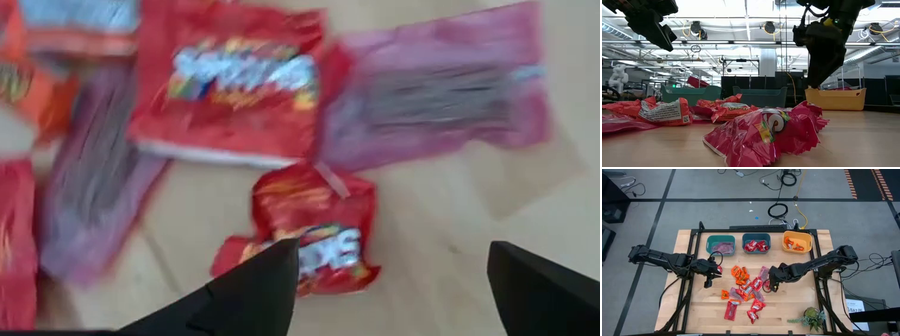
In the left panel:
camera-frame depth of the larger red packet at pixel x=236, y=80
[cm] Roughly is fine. Maybe 17 cm.
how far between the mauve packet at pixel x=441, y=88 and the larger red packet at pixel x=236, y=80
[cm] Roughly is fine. ~9 cm
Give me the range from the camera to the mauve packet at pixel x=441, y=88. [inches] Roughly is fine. I'd say 7 in.
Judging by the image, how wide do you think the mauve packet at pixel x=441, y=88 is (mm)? About 63 mm.
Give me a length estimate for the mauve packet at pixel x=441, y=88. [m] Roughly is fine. I'd guess 0.10 m.
